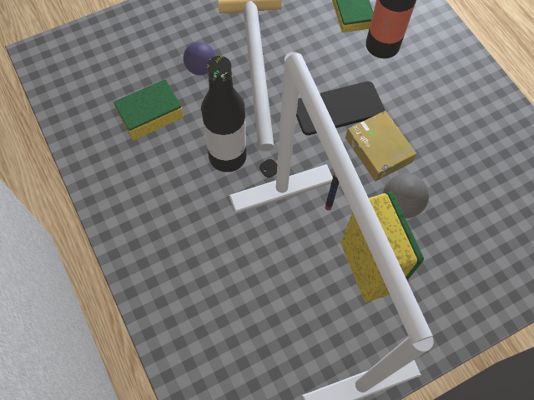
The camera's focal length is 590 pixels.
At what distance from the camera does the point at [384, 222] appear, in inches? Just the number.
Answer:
21.8
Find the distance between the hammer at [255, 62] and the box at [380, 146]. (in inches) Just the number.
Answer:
9.9
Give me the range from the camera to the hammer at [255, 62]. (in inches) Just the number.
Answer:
38.6
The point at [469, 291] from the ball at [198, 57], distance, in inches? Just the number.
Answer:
21.6
